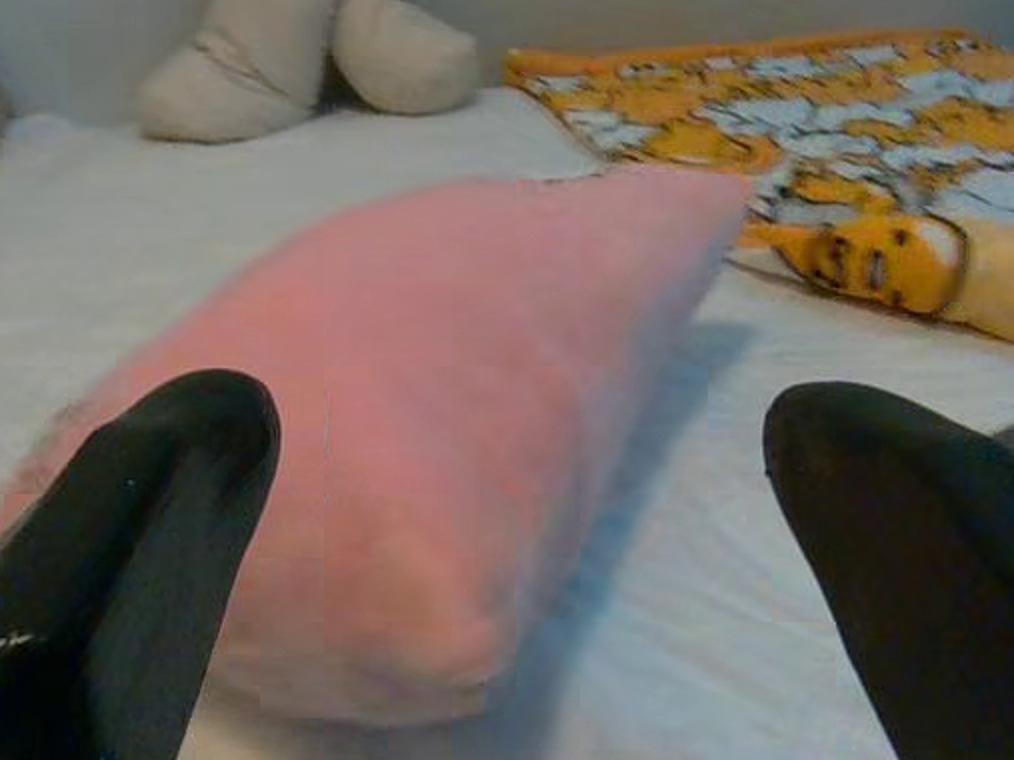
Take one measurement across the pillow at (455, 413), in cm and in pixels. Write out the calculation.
True span ≈ 17.9 cm
Edge pixels: (236, 277), (600, 503)
Apparent span = √((600 − 236)² + (503 − 277)²) = 428 px
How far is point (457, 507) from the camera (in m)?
0.24
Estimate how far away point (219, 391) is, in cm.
9.3
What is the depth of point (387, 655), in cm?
22.0
